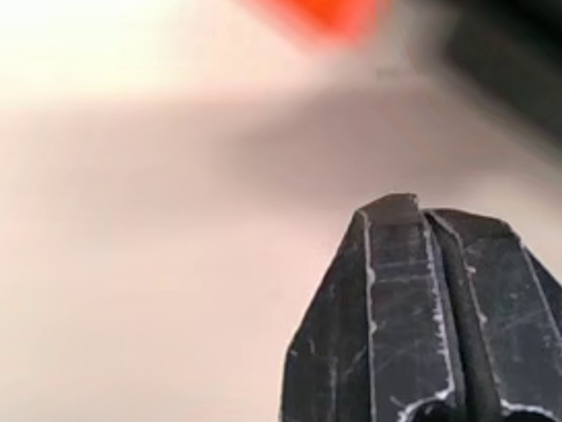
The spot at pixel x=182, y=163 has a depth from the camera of 132 mm.
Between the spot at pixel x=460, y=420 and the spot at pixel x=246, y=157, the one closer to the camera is the spot at pixel x=460, y=420.
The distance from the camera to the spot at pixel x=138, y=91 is 136 mm.
